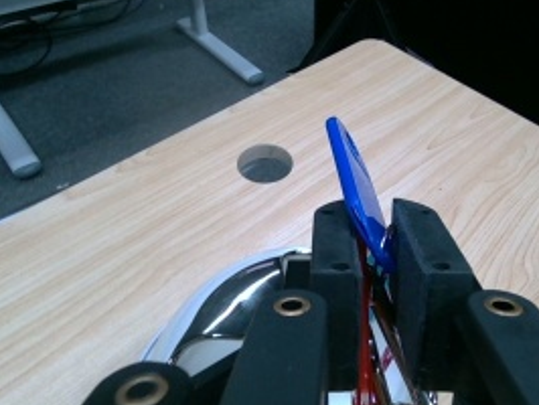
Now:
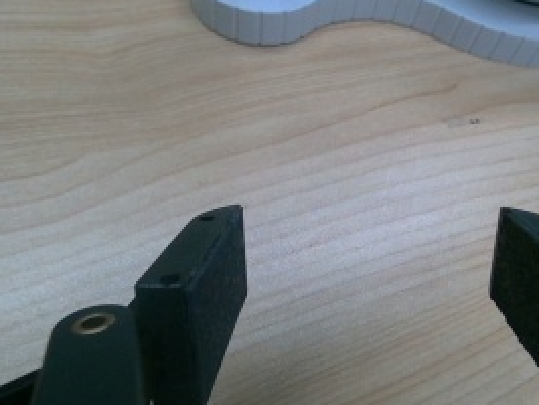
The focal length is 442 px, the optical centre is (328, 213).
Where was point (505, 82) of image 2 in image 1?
out of view
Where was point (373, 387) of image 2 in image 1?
out of view
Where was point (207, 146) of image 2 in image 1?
out of view
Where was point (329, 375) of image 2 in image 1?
out of view
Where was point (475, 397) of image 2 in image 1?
out of view
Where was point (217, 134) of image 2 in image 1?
out of view
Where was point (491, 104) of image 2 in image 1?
out of view
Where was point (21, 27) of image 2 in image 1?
out of view
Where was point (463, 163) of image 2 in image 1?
out of view
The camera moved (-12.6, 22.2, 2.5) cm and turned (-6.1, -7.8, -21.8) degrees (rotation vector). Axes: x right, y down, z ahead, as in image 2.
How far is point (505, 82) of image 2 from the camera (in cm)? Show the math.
Match in image 1: out of view, so can't triangulate
Estimated depth: about 20.8 cm
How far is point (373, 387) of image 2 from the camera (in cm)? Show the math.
Match in image 1: out of view, so can't triangulate
Estimated depth: about 12.8 cm
